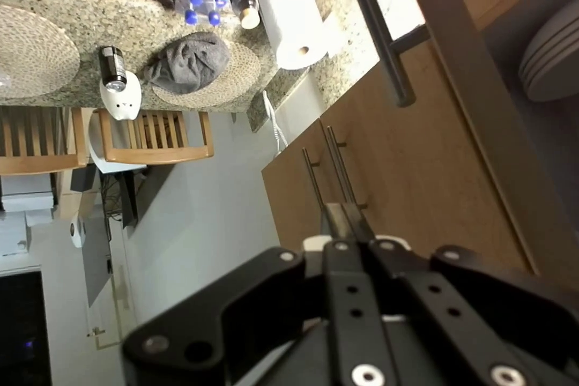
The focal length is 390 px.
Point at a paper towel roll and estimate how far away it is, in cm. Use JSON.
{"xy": [293, 22], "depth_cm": 102.2}
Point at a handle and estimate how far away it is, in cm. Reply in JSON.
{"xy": [310, 164], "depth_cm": 81.4}
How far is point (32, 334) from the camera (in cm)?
365.0
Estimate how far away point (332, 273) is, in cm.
10.6
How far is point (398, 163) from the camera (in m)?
0.646
